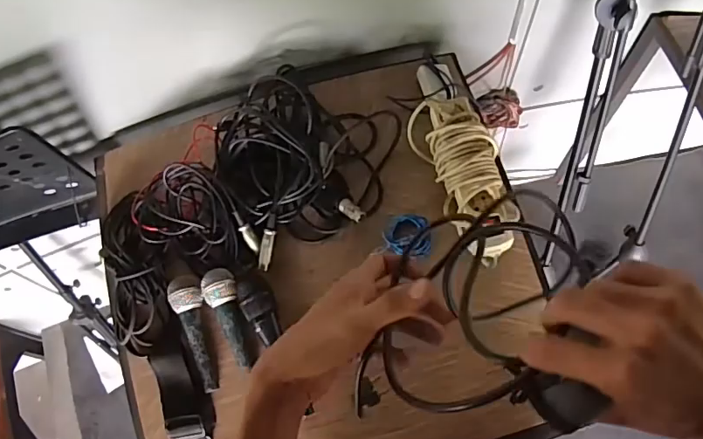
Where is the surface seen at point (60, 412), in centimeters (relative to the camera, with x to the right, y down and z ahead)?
(-88.9, 52.2, 135.8)

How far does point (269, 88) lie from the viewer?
0.788 metres

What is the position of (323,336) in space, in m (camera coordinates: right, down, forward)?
(-0.019, 0.075, 0.341)

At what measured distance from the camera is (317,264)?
0.729 meters

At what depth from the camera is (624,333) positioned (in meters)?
0.231

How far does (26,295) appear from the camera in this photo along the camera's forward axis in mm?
1391

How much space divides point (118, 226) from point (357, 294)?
0.524 m

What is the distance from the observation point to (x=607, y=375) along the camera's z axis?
225 mm

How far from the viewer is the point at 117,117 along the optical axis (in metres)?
0.810

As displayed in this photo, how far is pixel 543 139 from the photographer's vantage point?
53.42 inches

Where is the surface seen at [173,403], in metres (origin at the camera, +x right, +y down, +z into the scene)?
(-0.243, 0.233, 0.657)

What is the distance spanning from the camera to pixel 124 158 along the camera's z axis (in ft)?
2.671

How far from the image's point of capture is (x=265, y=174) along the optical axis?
746 millimetres
